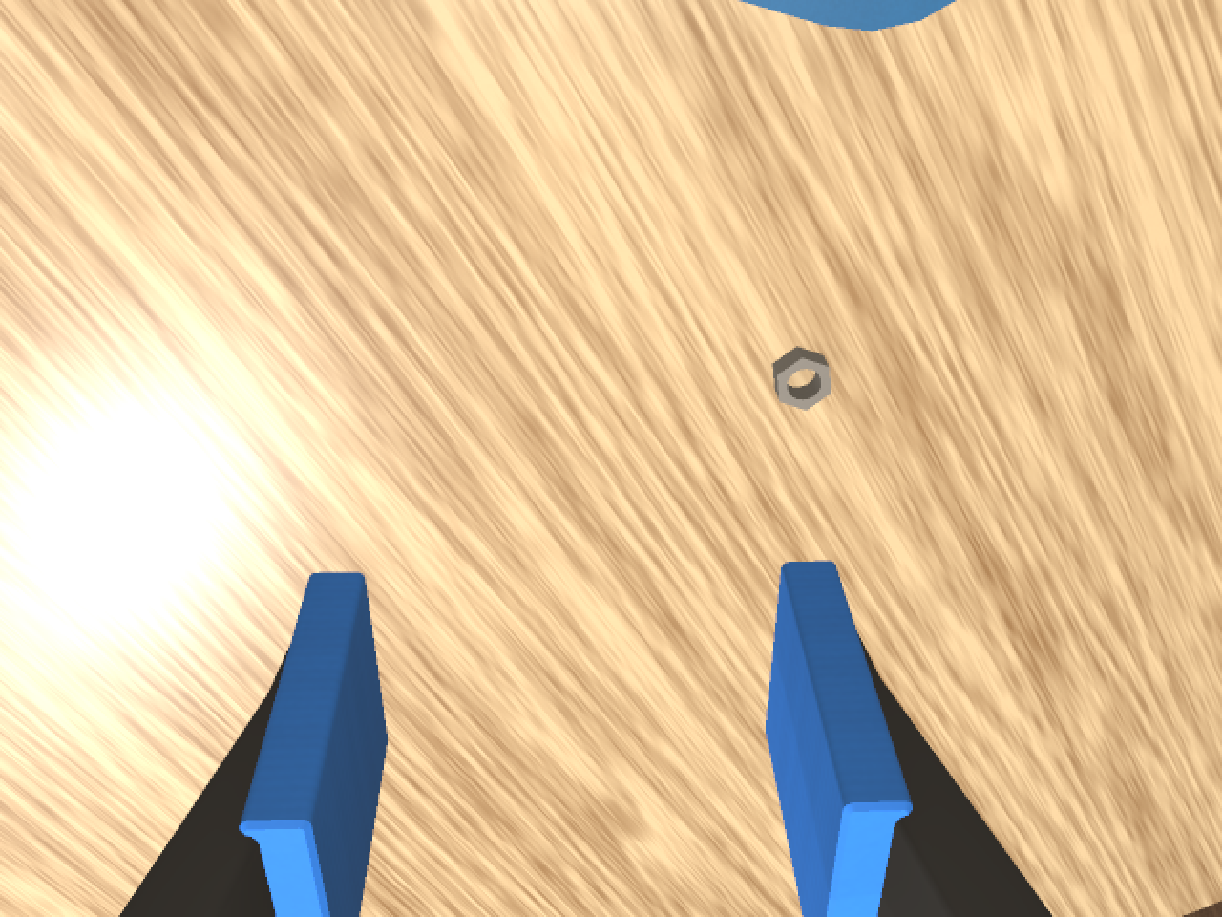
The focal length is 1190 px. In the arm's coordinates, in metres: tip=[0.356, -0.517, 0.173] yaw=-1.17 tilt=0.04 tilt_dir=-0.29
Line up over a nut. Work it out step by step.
Nut: pixel (810, 388)
Spot straight below the gripper: (549, 174)
Offset right in the image ≈ 0.064 m
Offset up in the image ≈ -0.054 m
Image right, in the arm's axes = (cos(yaw), sin(yaw)) = (cos(-1.17), sin(-1.17)) = (0.390, -0.921)
Image up, in the arm's axes = (-sin(yaw), cos(yaw)) = (0.921, 0.390)
Move = offset right · image right + offset up · image up = 0.064 · (0.390, -0.921) + (-0.054) · (0.921, 0.390) = (-0.025, -0.080) m
Target = tip + move = (0.356, -0.517) + (-0.025, -0.080) = (0.331, -0.597) m
Length of the move = √((-0.025)² + (-0.080)²) = 0.084 m
Already lined up (within 0.02 m)? 0.084 ≥ 0.02, so no
